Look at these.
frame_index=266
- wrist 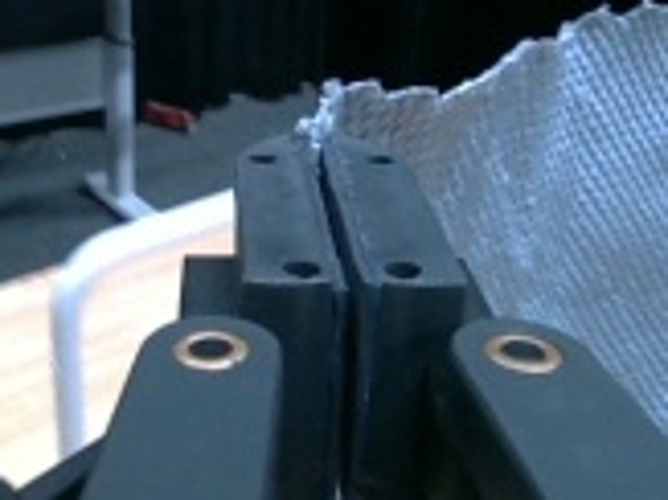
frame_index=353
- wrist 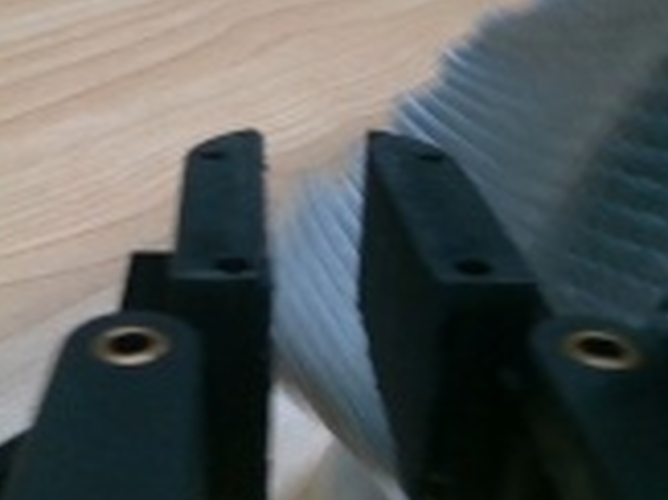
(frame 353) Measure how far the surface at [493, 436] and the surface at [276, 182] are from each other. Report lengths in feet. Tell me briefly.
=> Roughly 0.6 feet in a straight line.
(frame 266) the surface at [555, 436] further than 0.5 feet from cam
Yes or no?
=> No
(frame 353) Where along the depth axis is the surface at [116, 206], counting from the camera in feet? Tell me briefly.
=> 0.7 feet or so.
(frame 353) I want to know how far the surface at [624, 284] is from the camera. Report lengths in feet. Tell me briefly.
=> 0.4 feet.
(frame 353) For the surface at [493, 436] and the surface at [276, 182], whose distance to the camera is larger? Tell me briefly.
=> The surface at [276, 182], by depth.
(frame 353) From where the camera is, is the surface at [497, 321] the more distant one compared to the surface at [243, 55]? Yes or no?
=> No
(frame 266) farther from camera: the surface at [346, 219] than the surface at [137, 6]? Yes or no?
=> No
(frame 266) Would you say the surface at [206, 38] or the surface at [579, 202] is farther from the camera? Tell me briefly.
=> The surface at [206, 38], by depth.
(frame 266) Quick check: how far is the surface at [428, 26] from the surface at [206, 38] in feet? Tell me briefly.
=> ~3.4 feet
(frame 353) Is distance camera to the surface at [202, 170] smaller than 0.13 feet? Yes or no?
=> No
